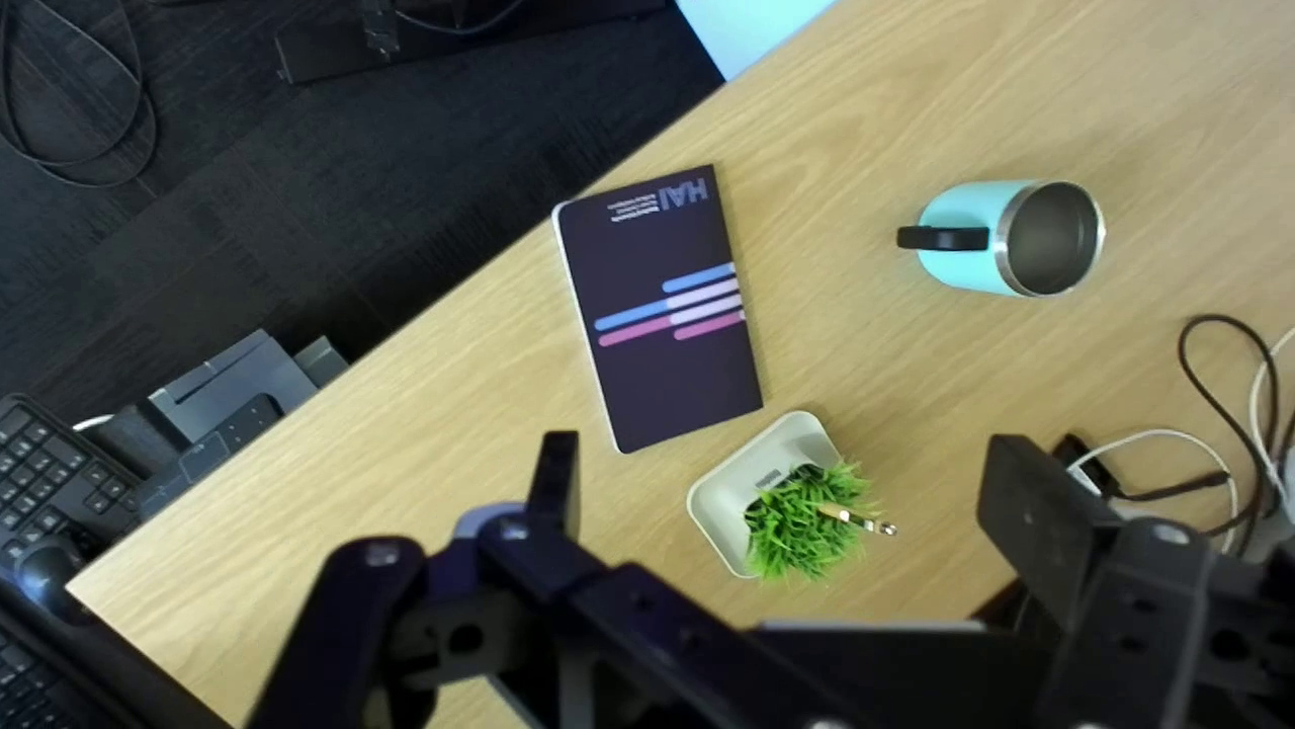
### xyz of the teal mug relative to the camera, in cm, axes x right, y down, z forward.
[26.7, -9.6, 55.4]

